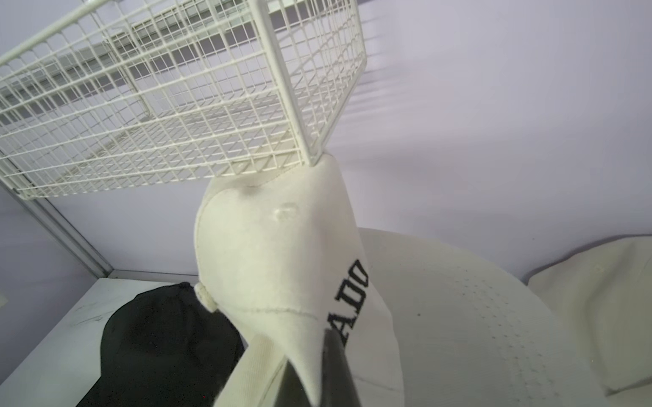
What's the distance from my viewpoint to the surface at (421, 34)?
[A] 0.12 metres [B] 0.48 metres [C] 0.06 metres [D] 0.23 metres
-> [D] 0.23 metres
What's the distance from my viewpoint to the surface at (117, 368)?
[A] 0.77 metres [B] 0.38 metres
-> [B] 0.38 metres
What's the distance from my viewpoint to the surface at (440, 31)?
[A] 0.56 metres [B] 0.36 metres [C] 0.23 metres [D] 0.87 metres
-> [C] 0.23 metres
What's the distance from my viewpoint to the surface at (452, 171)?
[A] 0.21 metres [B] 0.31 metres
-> [B] 0.31 metres
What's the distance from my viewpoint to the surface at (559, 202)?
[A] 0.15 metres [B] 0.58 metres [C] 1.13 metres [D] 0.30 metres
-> [D] 0.30 metres
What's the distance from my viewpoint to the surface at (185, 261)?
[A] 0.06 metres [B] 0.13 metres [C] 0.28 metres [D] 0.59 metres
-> [D] 0.59 metres
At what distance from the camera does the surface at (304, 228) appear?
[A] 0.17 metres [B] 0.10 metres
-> [B] 0.10 metres
